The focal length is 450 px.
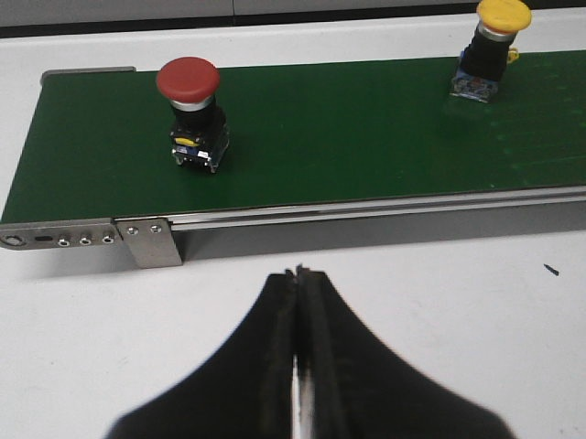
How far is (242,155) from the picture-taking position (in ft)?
1.111

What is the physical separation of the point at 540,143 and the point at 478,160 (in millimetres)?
55

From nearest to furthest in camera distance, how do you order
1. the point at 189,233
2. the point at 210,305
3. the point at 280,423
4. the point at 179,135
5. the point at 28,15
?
the point at 280,423
the point at 179,135
the point at 210,305
the point at 189,233
the point at 28,15

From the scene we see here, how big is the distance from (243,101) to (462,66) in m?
0.180

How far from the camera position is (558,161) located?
1.121 feet

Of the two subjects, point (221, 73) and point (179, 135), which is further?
point (221, 73)

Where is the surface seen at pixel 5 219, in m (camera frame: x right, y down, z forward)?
(-0.192, 0.014, 0.302)

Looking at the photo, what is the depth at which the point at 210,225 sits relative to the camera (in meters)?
0.320

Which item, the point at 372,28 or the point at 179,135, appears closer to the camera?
the point at 179,135

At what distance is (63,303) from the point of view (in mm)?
342

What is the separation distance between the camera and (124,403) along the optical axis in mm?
303

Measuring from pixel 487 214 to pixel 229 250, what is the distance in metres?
0.228

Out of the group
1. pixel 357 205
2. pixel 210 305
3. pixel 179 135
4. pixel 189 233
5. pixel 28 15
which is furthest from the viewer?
pixel 28 15

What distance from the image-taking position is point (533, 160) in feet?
1.121

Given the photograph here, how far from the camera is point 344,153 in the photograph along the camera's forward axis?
0.343 m

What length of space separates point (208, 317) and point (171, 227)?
76mm

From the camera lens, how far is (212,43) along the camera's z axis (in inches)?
20.62

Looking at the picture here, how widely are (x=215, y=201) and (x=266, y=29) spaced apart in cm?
30.7

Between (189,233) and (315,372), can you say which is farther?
(189,233)

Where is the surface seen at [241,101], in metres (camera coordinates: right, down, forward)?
(-0.043, -0.081, 0.372)

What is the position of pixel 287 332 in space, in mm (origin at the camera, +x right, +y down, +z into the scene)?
(-1, 27, 90)

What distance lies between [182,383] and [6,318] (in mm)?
337

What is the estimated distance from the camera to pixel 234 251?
0.372m
